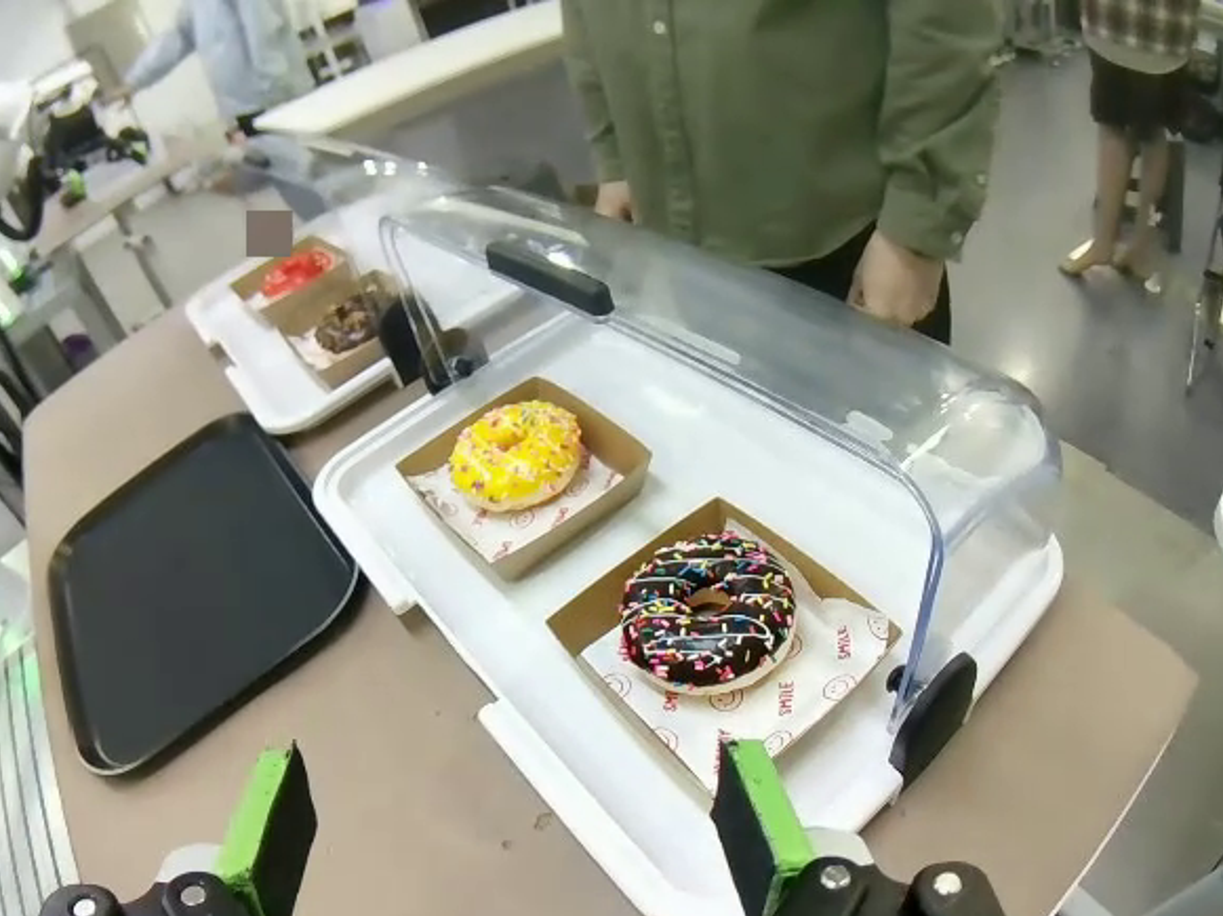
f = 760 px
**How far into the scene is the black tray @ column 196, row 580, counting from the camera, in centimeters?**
56.2 cm

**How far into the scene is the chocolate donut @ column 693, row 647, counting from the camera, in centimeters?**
36.9 cm

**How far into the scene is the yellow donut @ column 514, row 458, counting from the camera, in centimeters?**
49.9 cm

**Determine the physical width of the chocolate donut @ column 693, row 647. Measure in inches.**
3.5 in

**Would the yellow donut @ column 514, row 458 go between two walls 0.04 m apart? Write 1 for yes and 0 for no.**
0

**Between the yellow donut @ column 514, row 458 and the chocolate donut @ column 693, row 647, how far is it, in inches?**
7.6 in

